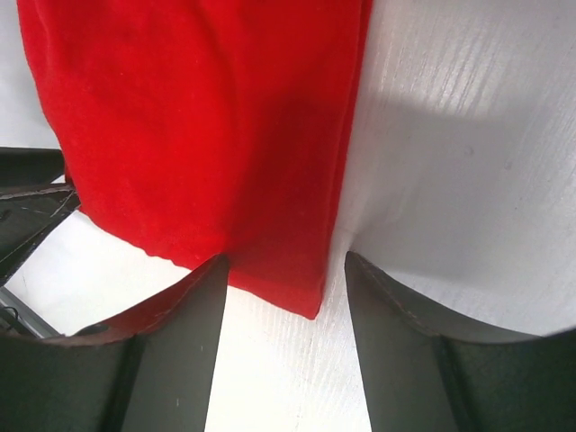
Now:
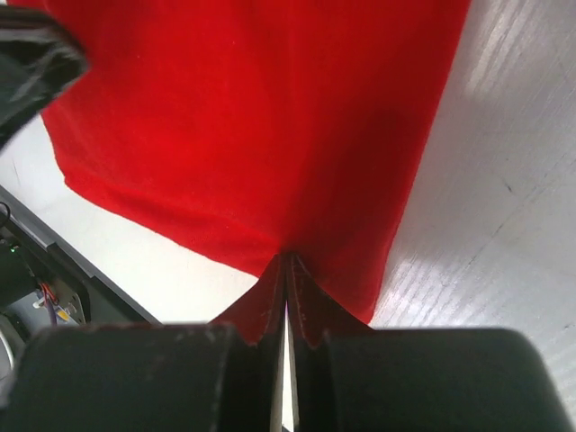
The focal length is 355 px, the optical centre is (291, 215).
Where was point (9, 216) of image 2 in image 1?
[17, 318]
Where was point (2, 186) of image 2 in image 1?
[12, 293]
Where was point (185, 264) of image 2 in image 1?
hidden
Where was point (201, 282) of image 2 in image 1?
hidden
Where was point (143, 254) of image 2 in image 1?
hidden
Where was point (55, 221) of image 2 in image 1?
[55, 321]
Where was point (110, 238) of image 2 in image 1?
hidden
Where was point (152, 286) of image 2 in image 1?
hidden
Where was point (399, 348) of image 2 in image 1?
on the gripper
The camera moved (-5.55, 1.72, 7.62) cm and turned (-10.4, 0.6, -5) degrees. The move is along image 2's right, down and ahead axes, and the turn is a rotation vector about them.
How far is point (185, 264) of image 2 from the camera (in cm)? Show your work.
In image 1: hidden, so can't triangulate
Estimated depth ≈ 22.1 cm
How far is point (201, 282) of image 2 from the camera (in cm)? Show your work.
In image 1: hidden, so can't triangulate
Estimated depth ≈ 22.2 cm
